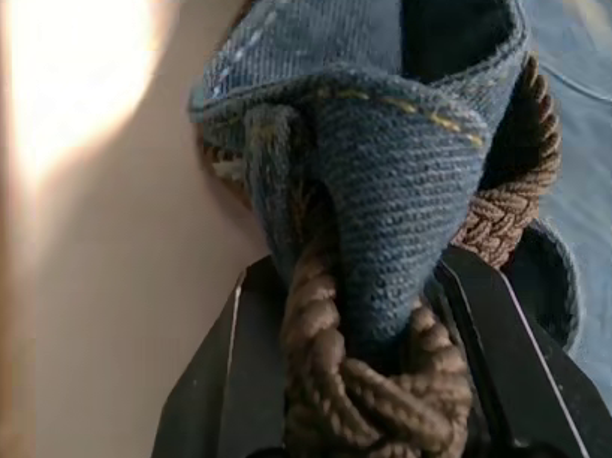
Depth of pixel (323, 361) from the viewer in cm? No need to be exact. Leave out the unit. 6
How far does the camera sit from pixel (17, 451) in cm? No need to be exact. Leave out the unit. 10
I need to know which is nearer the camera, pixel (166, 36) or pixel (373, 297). pixel (373, 297)
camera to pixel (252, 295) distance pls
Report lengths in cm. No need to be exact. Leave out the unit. 7
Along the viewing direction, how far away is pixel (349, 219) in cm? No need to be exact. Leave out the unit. 6
